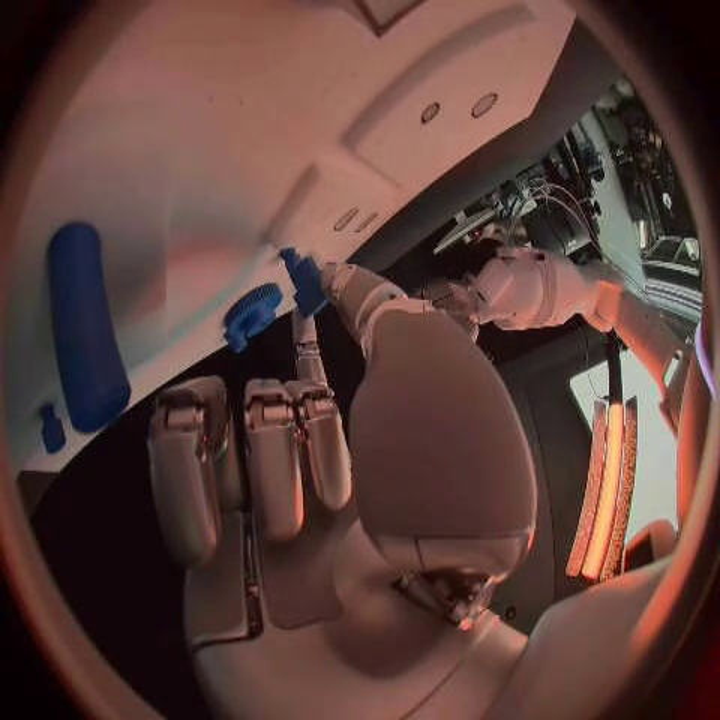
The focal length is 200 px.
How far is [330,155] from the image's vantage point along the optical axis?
0.265ft

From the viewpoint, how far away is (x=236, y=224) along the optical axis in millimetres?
82

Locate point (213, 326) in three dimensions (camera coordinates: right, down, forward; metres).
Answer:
(-0.127, -0.023, 0.158)

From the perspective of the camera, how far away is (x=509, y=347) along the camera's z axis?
7.569ft

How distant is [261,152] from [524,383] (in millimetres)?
2719

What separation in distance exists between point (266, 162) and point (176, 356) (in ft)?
0.516

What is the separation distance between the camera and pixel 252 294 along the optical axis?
157mm

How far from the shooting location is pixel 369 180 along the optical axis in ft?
0.379

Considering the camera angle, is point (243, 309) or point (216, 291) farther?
point (243, 309)

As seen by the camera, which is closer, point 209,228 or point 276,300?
point 209,228

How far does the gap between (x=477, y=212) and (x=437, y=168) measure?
1.452 m

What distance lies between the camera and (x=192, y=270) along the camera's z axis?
0.082 m

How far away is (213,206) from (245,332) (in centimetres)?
12.9

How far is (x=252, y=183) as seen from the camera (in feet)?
0.224

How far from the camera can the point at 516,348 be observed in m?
2.262

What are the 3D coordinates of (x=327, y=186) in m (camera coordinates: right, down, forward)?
(-0.014, -0.074, 0.094)

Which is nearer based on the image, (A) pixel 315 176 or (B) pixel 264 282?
(A) pixel 315 176
